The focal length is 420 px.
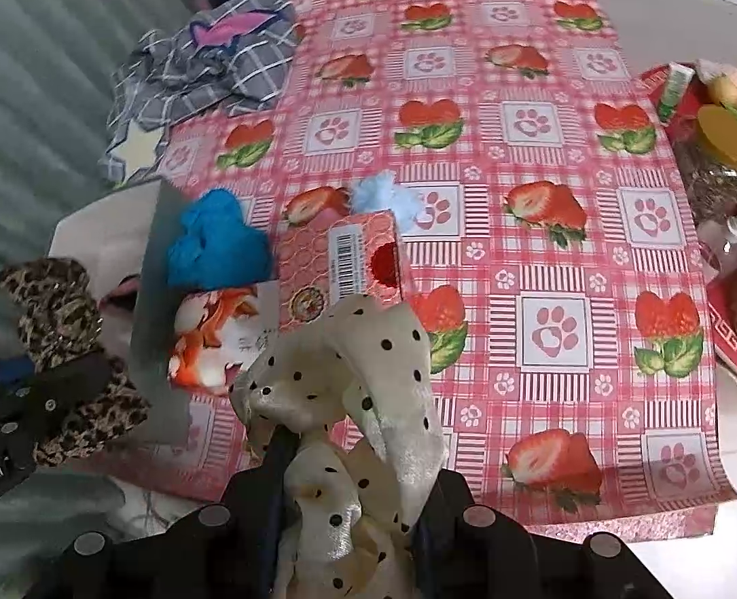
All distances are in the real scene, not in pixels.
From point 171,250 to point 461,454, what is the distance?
34.7cm

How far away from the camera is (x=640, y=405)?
309 millimetres

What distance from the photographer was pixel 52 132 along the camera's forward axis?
784 millimetres

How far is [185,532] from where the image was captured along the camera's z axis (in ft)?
0.22

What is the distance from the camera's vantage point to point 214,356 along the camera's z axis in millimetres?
346

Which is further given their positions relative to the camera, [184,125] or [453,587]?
[184,125]

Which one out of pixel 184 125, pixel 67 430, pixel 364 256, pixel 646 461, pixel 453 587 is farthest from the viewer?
pixel 184 125

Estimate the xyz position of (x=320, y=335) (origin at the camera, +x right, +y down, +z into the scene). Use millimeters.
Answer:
(-12, 9, 105)

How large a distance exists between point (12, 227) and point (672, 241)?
117.9cm

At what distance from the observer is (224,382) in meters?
0.34

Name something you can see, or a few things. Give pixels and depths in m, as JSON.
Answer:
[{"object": "pink strawberry tablecloth", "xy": [549, 272], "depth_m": 0.373}, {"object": "cream polka-dot scrunchie", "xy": [364, 409], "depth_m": 0.095}, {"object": "box", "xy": [99, 232], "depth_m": 0.492}, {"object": "leopard scrunchie", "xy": [59, 307], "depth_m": 0.152}]

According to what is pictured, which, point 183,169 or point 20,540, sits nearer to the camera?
point 183,169

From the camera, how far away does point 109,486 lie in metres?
0.94

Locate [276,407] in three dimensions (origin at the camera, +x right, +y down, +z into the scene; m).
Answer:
(-0.024, 0.029, 0.106)

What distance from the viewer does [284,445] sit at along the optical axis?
10.3 cm

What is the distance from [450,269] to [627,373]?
0.20m

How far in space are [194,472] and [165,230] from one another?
253 mm

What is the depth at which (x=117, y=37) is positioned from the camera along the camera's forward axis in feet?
3.13
